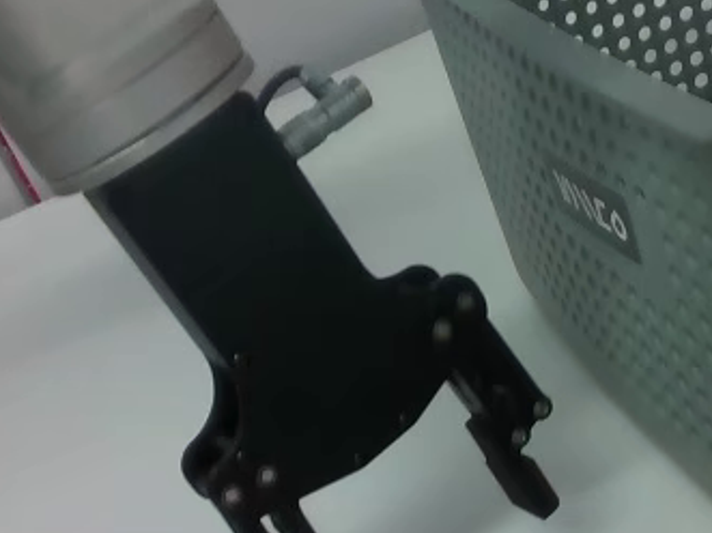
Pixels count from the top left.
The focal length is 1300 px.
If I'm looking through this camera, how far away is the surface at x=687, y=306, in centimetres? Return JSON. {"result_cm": 33.6}
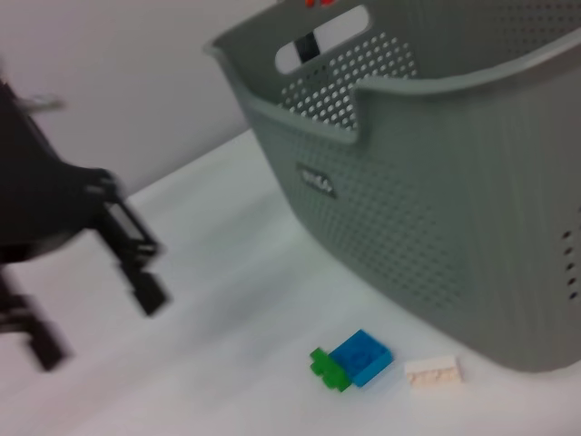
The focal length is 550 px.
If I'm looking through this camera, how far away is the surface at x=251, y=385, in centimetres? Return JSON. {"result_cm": 39.8}
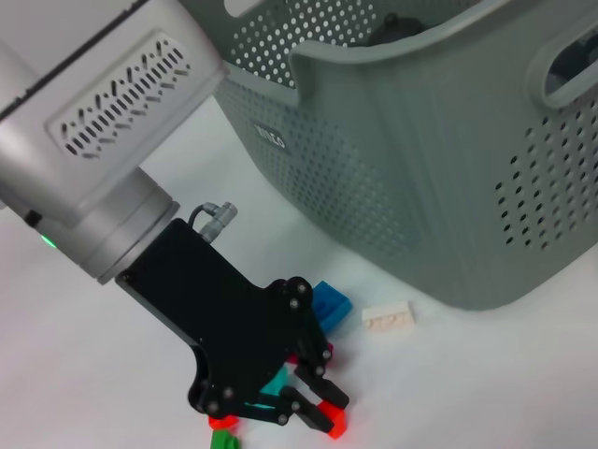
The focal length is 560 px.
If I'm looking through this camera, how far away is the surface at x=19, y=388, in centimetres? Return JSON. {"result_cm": 48.4}
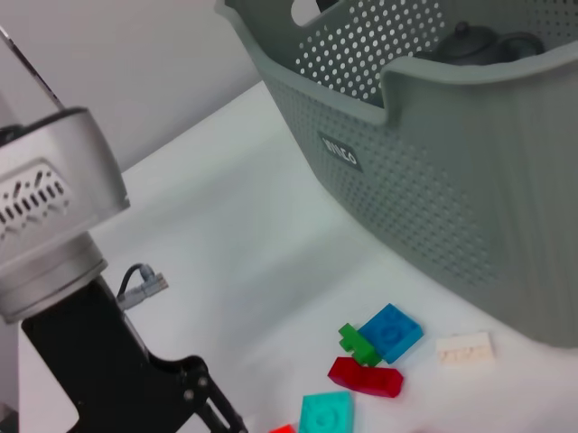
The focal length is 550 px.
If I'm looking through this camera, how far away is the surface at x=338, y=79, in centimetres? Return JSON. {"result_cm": 53.3}
